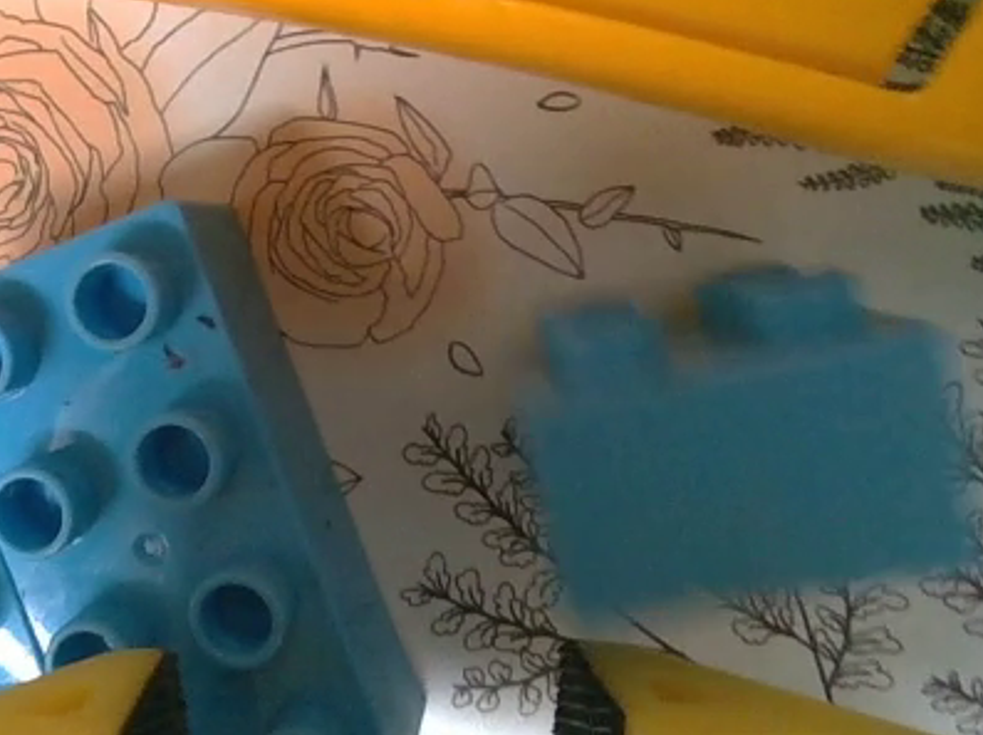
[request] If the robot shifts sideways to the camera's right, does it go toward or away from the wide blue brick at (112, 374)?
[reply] away from
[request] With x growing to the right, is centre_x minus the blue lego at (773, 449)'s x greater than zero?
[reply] no
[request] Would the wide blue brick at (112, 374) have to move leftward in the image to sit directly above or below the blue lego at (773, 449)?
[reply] no
